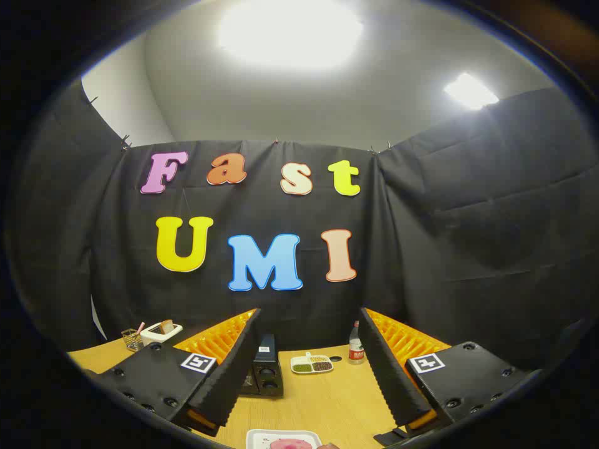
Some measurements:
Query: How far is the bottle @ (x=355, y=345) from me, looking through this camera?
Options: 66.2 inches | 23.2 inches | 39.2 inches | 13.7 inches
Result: 23.2 inches
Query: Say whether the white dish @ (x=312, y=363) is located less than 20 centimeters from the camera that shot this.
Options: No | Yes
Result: No
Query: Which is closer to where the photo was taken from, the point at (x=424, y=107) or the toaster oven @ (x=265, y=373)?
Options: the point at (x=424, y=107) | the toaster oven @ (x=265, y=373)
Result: the toaster oven @ (x=265, y=373)
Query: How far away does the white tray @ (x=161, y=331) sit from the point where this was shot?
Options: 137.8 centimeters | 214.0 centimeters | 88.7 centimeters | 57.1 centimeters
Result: 57.1 centimeters
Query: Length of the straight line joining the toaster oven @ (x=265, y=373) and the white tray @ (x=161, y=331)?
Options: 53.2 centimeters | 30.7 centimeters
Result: 53.2 centimeters
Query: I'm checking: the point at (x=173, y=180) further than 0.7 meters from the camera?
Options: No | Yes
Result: Yes
